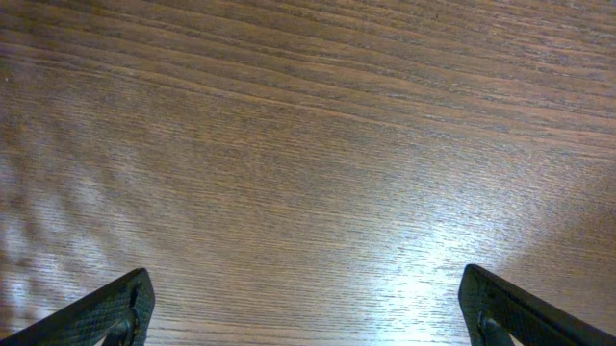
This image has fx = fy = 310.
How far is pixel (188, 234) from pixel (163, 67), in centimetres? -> 8.9 cm
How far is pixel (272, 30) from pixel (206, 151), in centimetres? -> 6.8 cm
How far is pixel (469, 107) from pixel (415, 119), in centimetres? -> 2.8 cm
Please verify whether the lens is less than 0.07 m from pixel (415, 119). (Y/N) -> N
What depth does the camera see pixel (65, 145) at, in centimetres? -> 15.8 cm
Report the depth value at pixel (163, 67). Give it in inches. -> 5.8 in
